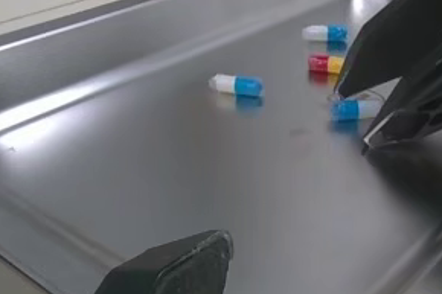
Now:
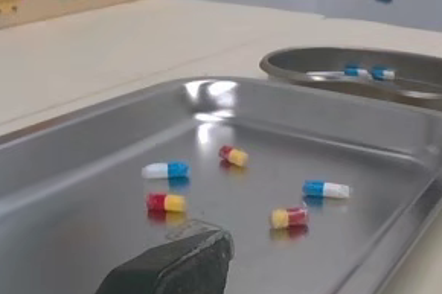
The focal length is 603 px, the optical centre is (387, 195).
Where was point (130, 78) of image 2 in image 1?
out of view
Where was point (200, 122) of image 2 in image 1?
out of view
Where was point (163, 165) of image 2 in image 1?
[323, 29]
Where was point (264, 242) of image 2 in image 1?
hidden
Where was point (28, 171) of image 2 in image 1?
[196, 23]
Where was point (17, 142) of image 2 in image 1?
out of view
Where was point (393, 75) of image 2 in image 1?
out of view
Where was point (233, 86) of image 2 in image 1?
out of view
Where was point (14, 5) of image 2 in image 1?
out of view
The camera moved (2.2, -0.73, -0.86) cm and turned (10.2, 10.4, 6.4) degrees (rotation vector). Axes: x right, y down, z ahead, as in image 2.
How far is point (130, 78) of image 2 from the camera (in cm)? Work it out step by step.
In image 1: out of view, so can't triangulate
Depth by eye ~ 46.3 cm
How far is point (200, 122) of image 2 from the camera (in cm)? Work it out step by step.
In image 1: out of view, so can't triangulate
Depth by eye ~ 38.7 cm
